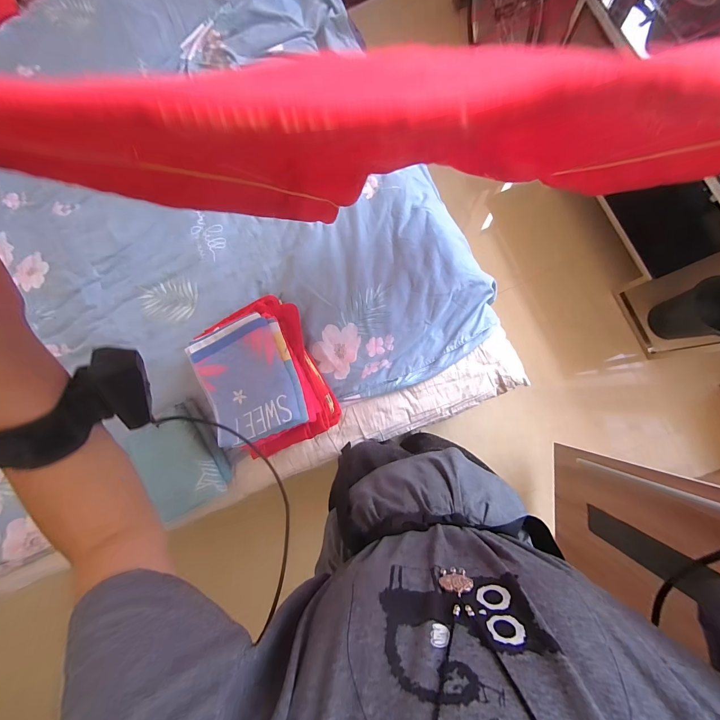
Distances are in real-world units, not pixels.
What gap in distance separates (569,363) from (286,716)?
185.7cm

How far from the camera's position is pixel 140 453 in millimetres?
846

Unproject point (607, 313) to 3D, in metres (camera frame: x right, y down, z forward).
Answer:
(1.121, -0.211, 1.426)

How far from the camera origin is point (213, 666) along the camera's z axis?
7.43 inches

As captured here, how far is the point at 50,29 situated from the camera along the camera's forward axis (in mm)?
1072

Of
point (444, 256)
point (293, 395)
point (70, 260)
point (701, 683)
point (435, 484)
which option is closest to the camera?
point (701, 683)

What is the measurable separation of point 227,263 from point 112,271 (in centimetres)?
37.8

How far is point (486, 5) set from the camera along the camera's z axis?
4.328 feet

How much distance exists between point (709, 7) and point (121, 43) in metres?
1.812

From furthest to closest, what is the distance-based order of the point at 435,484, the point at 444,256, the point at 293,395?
the point at 444,256, the point at 293,395, the point at 435,484

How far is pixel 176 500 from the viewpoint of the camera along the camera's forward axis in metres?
0.819

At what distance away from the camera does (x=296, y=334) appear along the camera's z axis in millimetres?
832

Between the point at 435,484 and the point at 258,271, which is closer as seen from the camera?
the point at 435,484

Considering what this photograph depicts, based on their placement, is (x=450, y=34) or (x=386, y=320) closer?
(x=386, y=320)

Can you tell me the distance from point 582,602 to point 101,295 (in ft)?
4.083

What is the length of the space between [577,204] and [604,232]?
0.171m

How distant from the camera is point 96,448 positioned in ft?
0.786

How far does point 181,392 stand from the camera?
901 millimetres

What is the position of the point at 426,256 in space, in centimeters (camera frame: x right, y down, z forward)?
(18.7, -29.1, 88.0)

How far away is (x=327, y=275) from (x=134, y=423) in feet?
2.359

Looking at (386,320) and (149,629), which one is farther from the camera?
(386,320)

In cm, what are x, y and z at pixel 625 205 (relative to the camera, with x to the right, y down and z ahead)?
(104.6, -60.8, 123.6)

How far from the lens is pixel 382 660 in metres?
0.184
